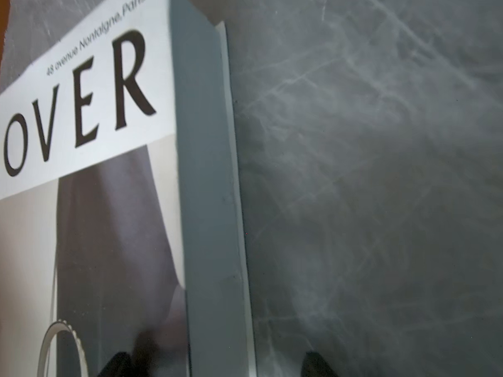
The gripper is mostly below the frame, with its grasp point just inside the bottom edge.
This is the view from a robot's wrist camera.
From the tips of the fingers, how far forward along the approach axis is the book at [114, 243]? Answer in metres.
=> About 0.026 m, forward only.
In camera terms, does the TCP go up or down to point at the book?
=> Go up.
To grab the book, do I steer left or right?
=> Left.
